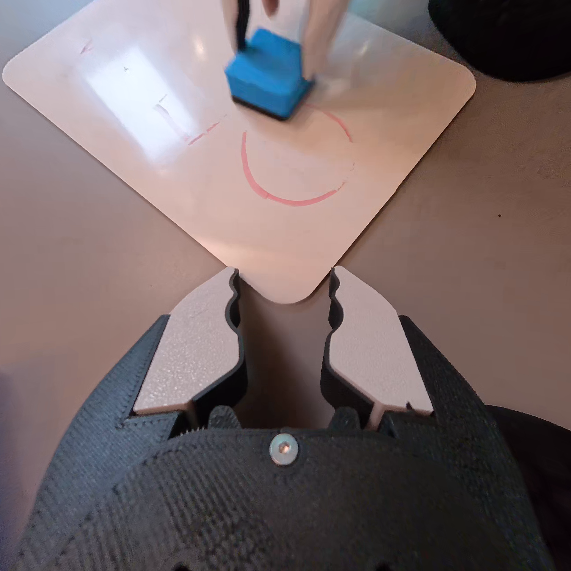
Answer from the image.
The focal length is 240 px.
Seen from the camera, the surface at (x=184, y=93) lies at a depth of 18.8 centimeters.
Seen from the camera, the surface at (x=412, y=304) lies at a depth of 14.0 centimeters.
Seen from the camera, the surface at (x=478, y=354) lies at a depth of 13.2 centimeters.
